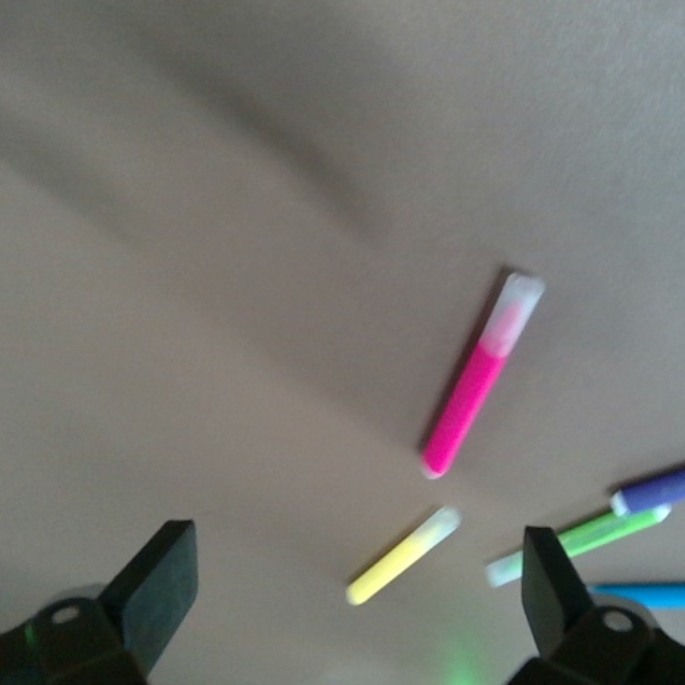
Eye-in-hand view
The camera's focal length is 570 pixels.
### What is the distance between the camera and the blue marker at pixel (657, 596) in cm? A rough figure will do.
41

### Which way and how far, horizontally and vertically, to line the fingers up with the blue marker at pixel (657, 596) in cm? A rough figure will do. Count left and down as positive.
[-20, +14]

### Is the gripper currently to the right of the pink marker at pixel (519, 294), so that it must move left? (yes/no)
No.

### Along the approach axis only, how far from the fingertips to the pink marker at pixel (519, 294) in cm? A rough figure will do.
8

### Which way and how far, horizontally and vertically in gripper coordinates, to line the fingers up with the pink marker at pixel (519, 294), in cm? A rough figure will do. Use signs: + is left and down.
[-6, -8]

